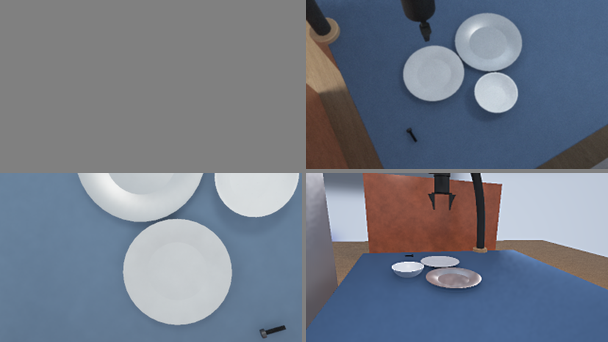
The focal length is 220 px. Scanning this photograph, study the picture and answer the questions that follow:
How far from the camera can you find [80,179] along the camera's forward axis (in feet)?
1.203

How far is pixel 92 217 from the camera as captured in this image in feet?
1.277

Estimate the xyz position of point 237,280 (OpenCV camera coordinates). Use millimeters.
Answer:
(148, 39, 369)

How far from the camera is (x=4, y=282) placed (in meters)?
0.434

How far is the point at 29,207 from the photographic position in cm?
40.4

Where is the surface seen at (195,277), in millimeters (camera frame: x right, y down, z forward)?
(77, 35, 375)

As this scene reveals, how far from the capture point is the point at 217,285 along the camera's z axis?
36.3 cm

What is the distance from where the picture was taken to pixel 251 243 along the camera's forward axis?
35.5 cm

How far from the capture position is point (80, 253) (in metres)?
0.403

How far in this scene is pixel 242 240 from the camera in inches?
14.03

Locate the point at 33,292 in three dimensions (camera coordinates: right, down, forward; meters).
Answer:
(-0.208, 0.061, 0.429)

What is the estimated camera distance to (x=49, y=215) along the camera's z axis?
0.400m
